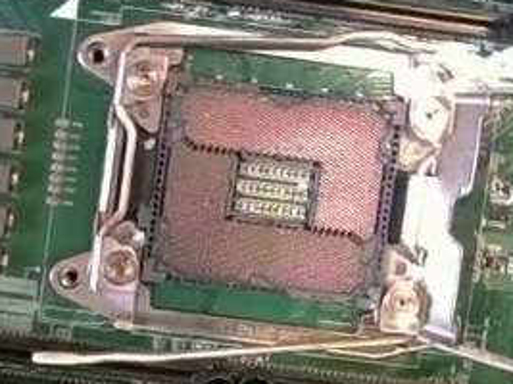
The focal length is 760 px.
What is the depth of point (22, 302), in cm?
18.9
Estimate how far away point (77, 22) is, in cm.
18.7
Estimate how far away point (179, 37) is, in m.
0.18
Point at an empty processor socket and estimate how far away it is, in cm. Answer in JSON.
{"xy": [266, 181], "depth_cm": 18.9}
